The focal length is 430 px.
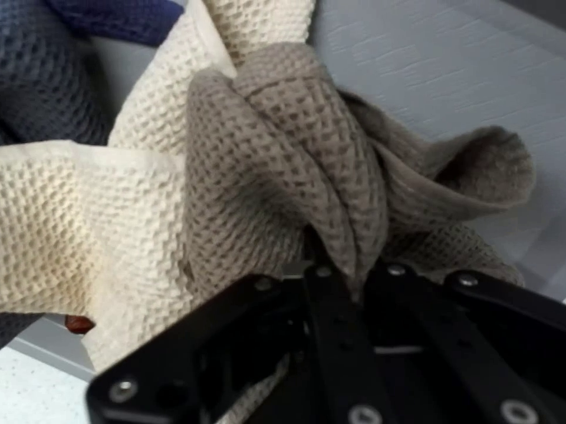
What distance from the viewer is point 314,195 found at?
0.401ft

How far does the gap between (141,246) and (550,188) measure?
0.579 feet

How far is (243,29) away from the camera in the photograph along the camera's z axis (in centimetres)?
17.5

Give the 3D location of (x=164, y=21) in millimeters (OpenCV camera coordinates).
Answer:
(-50, -81, 180)

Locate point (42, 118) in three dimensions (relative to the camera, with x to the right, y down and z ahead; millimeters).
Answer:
(-101, -39, 175)

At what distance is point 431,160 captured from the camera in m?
0.139

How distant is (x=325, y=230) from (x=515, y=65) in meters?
0.116

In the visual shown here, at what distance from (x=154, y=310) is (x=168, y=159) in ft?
0.196

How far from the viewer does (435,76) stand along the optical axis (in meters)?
0.183

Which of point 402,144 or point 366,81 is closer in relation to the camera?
point 402,144

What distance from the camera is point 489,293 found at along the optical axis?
11.3 cm

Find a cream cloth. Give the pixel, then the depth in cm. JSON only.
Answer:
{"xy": [53, 224], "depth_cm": 18.7}

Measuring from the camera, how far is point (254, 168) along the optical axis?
123 mm

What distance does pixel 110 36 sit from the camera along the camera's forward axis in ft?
0.617

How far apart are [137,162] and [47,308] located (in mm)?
91

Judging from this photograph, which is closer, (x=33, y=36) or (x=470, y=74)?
(x=33, y=36)

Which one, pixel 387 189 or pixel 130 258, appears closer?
pixel 387 189

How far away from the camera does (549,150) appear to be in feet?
0.624

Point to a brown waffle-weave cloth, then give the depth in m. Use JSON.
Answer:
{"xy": [283, 171], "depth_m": 0.120}
